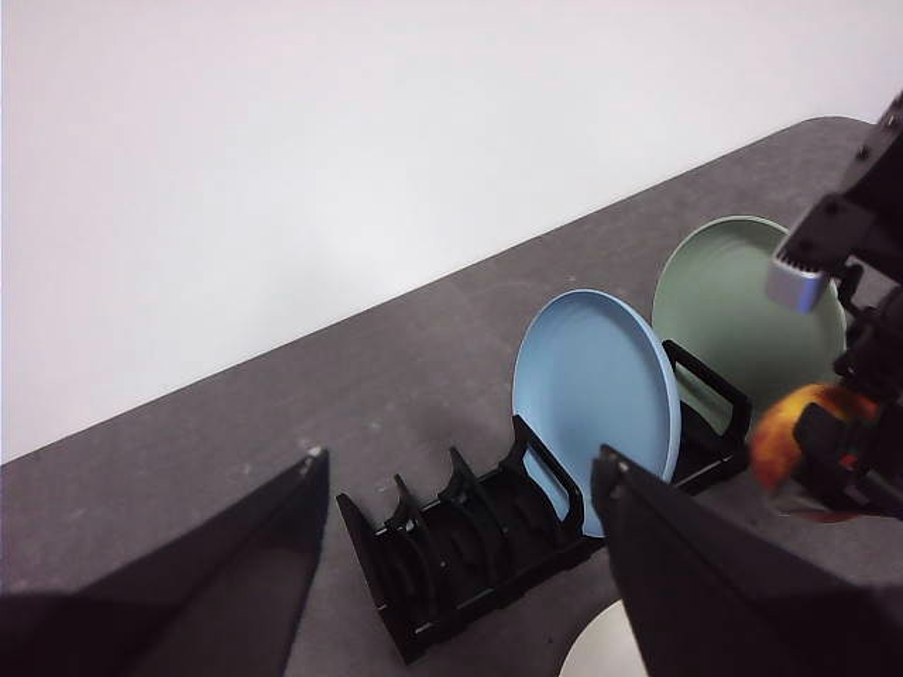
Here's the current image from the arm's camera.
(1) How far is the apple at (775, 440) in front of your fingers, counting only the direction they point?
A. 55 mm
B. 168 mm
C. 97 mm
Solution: B. 168 mm
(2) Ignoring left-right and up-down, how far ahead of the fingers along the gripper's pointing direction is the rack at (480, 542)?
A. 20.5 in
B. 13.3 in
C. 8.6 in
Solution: B. 13.3 in
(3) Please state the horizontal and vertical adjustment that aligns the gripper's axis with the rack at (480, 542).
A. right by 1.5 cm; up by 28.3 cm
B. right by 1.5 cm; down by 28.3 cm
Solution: B. right by 1.5 cm; down by 28.3 cm
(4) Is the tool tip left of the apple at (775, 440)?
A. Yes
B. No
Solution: A. Yes
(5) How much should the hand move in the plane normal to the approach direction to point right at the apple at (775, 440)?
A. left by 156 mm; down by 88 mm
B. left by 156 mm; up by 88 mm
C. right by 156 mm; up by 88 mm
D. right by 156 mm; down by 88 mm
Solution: D. right by 156 mm; down by 88 mm
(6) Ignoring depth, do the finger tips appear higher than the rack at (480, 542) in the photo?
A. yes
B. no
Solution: A. yes
